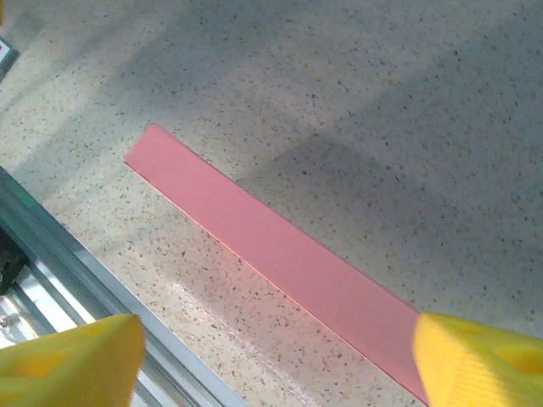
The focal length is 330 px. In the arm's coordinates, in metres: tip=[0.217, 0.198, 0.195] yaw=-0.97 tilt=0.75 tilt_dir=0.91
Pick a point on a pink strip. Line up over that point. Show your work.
Pink strip: at (348, 301)
Where the gripper would land: (312, 315)
Gap right in the picture ≈ 0.016 m
Gap up in the picture ≈ 0.005 m
Picture right, in the arm's axes = (cos(yaw), sin(yaw)) = (cos(-0.97), sin(-0.97)) = (0.565, -0.825)
Picture up, in the arm's axes = (-sin(yaw), cos(yaw)) = (0.825, 0.565)
Move = gap right × picture right + gap up × picture up = 0.016 × (0.565, -0.825) + 0.005 × (0.825, 0.565) = (0.013, -0.010) m
New position = tip + move = (0.217, 0.198) + (0.013, -0.010) = (0.230, 0.188) m
Distance to move = √(0.013² + (-0.010)²) = 0.016 m
Lined up before moving (within 0.02 m)? 0.016 < 0.02, so yes
